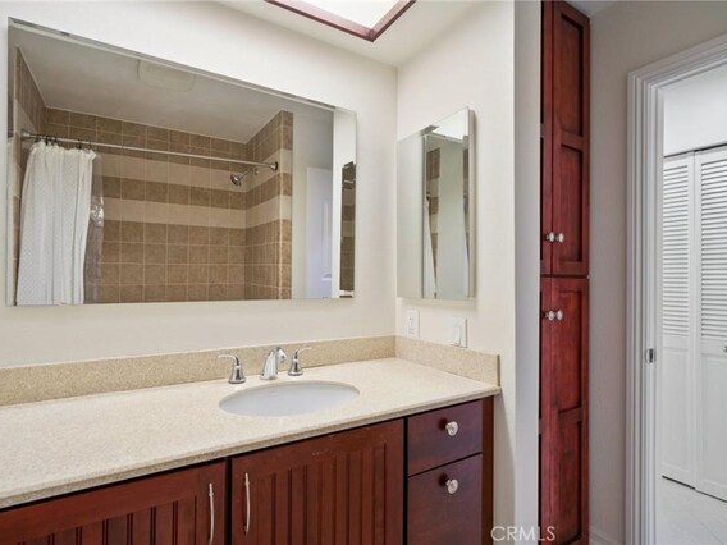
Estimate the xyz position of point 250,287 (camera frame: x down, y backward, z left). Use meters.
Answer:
(0.06, -1.63, 0.45)

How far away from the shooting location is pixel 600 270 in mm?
1786

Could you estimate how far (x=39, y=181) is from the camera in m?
1.29

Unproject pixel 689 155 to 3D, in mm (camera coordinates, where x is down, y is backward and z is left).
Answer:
(-679, -2334, -1891)

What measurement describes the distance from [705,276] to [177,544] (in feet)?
8.96

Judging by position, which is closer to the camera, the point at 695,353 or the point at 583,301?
the point at 583,301

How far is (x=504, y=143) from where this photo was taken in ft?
4.75

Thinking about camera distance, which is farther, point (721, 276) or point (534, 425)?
point (721, 276)

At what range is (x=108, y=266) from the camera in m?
1.39

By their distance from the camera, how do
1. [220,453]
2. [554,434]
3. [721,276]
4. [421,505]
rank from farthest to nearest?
[721,276] → [554,434] → [421,505] → [220,453]

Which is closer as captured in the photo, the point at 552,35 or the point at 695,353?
the point at 552,35

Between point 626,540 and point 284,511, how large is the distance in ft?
5.00

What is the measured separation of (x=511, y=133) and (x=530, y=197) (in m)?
0.23

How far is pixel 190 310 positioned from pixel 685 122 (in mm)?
2845

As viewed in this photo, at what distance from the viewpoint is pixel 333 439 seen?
3.69 feet

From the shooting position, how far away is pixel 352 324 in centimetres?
187

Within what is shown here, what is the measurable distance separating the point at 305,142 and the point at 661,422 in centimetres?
260

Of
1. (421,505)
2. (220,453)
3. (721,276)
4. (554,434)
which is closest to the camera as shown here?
(220,453)

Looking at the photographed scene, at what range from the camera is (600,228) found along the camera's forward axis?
1790 mm

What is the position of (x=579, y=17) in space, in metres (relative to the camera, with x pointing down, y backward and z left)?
(-1.12, -1.78, -0.95)

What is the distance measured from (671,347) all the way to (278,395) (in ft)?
7.58

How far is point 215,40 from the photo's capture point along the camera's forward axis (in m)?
1.56

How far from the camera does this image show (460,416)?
135 centimetres
